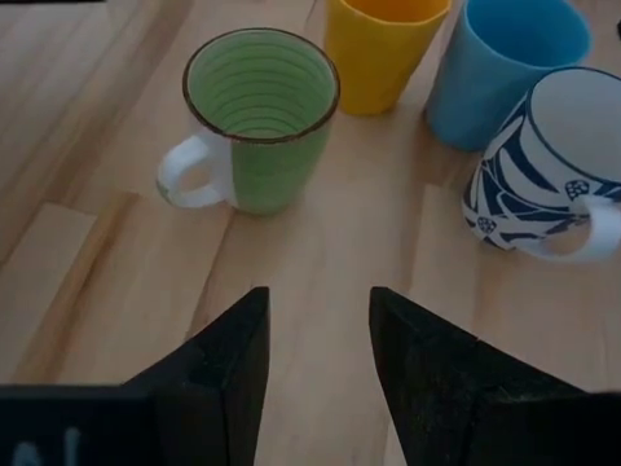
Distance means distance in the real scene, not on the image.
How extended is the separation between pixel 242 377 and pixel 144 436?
0.037 meters

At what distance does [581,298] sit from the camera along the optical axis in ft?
1.037

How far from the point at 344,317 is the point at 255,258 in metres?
0.075

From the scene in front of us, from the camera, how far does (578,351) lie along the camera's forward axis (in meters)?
0.298

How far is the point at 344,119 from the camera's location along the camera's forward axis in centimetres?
36.5

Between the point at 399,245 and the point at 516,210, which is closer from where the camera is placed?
the point at 516,210

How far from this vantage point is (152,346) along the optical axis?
0.261m

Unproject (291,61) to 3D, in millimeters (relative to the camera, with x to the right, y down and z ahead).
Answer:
(-12, -105, 258)

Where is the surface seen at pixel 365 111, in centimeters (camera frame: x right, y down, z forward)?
(4.6, -10.3, 36.0)

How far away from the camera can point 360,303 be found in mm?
293

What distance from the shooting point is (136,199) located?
1.002 feet

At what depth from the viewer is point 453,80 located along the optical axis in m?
0.317

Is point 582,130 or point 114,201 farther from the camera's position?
point 114,201

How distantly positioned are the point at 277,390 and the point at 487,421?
0.220 m

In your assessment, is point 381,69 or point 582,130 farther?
point 381,69

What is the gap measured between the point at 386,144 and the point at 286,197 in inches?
4.81

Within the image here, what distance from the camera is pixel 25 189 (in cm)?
29.7
